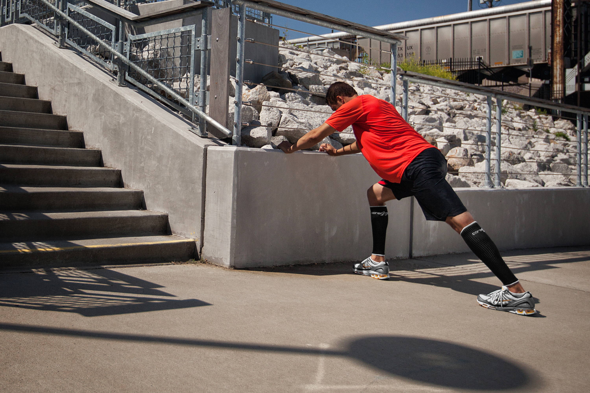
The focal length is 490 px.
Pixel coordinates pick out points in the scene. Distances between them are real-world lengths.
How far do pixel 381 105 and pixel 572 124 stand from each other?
14.6 meters

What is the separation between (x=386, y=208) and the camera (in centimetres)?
426

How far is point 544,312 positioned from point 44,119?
18.1 feet

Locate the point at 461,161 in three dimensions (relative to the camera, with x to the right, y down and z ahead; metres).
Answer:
(3.08, -0.64, 9.14)

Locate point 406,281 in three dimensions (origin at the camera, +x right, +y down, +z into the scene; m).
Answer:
(0.96, 0.73, 4.26)

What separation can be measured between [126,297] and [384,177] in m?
2.09

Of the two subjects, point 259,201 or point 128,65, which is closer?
point 259,201

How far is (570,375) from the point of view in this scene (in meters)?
2.32

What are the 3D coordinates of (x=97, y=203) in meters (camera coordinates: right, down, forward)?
(-1.90, 0.07, 4.74)

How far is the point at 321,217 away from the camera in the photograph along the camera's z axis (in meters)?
4.69

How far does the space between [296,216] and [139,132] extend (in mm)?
1852

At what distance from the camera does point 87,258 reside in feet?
12.4

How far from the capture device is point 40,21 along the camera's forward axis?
7.32 metres

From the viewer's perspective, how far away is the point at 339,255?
191 inches

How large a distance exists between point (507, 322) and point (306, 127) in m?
3.33

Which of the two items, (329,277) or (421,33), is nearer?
(329,277)

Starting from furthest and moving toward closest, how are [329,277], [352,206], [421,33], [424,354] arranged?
[421,33] → [352,206] → [329,277] → [424,354]

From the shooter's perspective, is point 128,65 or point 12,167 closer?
point 12,167

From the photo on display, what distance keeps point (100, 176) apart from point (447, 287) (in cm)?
359

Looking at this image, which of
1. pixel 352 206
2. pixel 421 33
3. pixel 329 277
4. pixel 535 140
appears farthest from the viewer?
pixel 421 33

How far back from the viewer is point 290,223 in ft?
14.6

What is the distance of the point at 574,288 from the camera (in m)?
4.43

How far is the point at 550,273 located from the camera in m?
5.14
